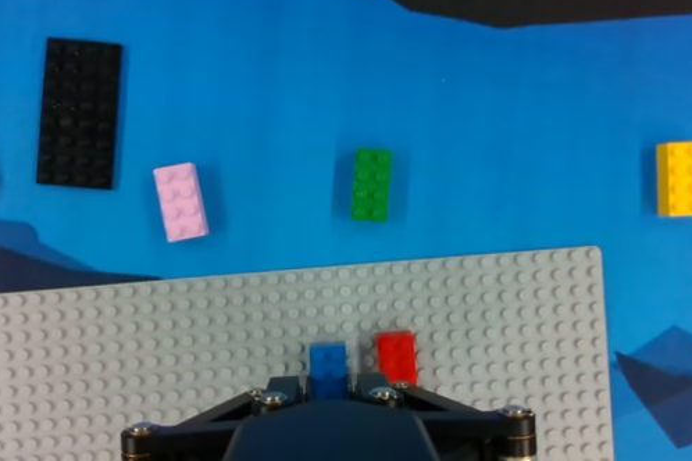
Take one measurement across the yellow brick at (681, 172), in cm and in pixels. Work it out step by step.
True span ≈ 3.2 cm
Opposite edges: (681, 142), (681, 215)
Span in pixels = 215 − 142 = 73 px
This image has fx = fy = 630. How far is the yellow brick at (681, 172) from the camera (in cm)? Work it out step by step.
Depth = focal length × true span ÷ span in pixels = 630 × 3.2 ÷ 73 = 27.6 cm
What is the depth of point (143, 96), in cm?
27.7
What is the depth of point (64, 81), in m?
0.273
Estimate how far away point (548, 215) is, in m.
0.282
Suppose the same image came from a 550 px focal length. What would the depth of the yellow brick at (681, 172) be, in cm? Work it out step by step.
Depth = focal length × true span ÷ span in pixels = 550 × 3.2 ÷ 73 = 24.1 cm
